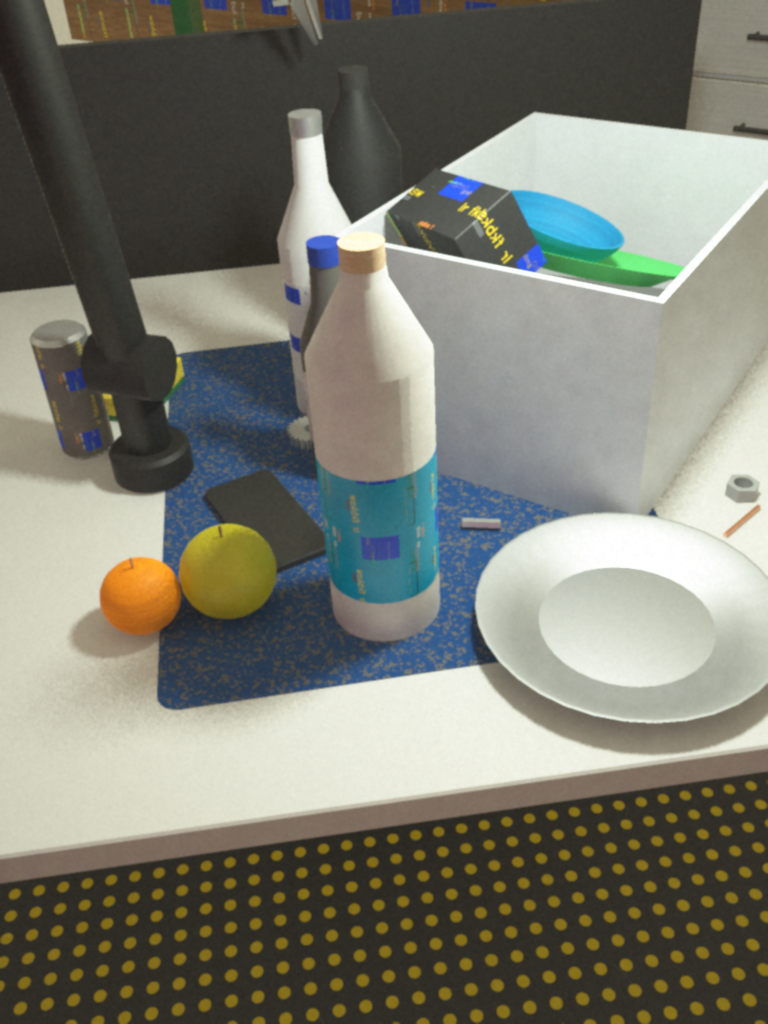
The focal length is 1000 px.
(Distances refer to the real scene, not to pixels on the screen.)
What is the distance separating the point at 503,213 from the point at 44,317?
70.4 centimetres

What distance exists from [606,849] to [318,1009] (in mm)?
442

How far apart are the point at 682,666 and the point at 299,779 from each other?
0.966 ft

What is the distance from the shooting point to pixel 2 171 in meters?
1.336

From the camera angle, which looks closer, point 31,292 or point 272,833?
point 272,833

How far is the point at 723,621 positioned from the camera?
0.778 meters

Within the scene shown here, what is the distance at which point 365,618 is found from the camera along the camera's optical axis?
778mm

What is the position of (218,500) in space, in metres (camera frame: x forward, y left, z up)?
(0.938, 0.155, 0.011)

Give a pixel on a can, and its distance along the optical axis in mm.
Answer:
(70, 390), 969 mm

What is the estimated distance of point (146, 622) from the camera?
781mm

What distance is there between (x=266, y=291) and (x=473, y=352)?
0.530 metres

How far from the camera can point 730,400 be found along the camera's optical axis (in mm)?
1045

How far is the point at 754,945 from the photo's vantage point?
1.266m

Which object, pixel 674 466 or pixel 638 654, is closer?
pixel 638 654

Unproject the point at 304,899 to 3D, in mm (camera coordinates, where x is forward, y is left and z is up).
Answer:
(1350, 107, -522)

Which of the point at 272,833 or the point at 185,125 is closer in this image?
the point at 272,833

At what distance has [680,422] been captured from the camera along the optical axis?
90.2 cm

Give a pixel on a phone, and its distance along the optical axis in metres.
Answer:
[269, 516], 0.914 metres

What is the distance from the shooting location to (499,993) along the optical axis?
1.234 metres
